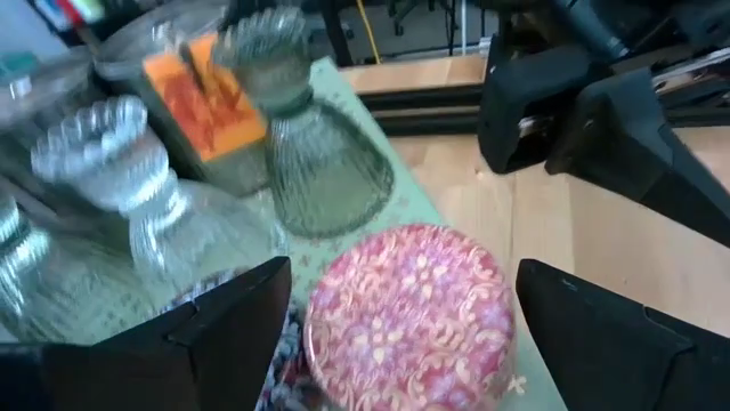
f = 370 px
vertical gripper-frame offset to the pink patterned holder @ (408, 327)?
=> down 0.009m
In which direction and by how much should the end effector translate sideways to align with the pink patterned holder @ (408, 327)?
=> right 0.001m
